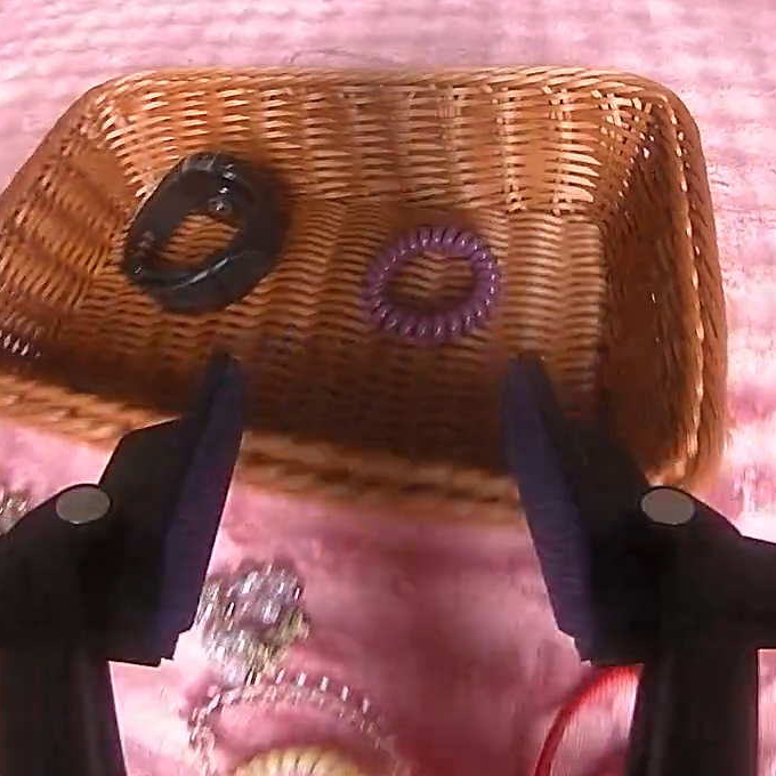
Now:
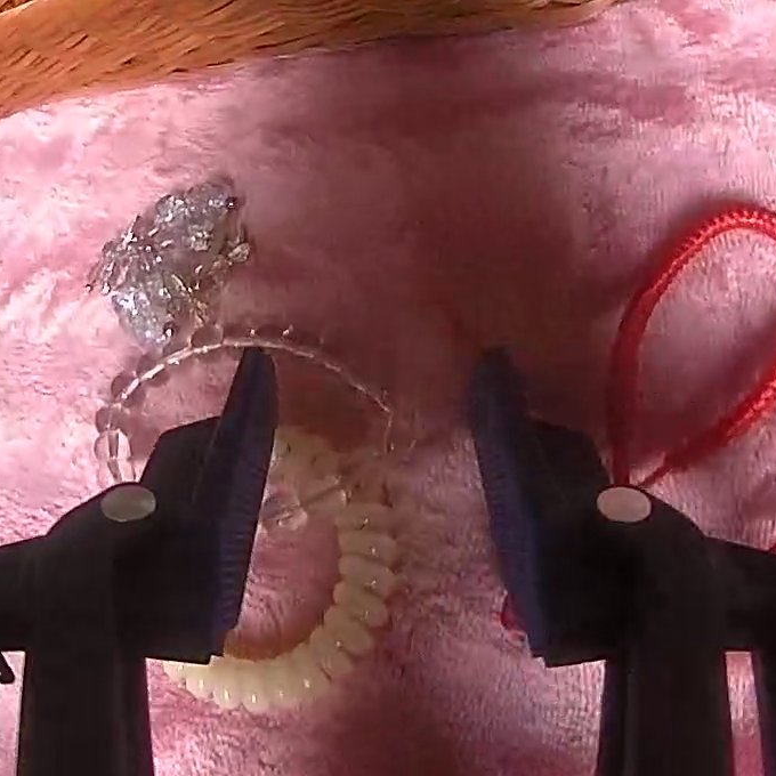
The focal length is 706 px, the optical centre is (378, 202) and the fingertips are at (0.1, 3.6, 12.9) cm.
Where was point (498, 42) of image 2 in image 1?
[505, 515]
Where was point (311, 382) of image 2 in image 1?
[347, 733]
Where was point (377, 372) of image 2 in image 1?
[392, 732]
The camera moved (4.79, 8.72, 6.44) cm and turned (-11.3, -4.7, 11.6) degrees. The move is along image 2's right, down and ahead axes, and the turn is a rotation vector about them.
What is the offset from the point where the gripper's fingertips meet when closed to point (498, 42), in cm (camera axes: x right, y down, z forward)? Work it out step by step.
Same point in image 1: (505, 515)
Lens distortion: too large to triangulate
Estimated depth ≈ 16.6 cm
Right of the camera ≈ 2.9 cm
Down from the camera ≈ -3.9 cm
Offset = (right, down, depth) − fingertips = (2.9, -3.9, 16.6) − (0.1, 3.6, 12.9) = (2.8, -7.5, 3.7) cm
Between the fingers? no
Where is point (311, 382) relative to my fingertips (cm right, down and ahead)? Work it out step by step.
Same point in image 1: (347, 733)
Lens distortion: too large to triangulate
Estimated depth ≈ 13.4 cm
Right of the camera = (x − centre x) × depth / focal length = (311 − 378) × 13.4 / 706 = -1.3 cm
Down from the camera = (y − centre y) × depth / focal length = (382 − 202) × 13.4 / 706 = 3.4 cm
Offset = (right, down, depth) − fingertips = (-1.3, 3.4, 13.4) − (0.1, 3.6, 12.9) = (-1.4, -0.2, 0.5) cm
Between the fingers? maybe
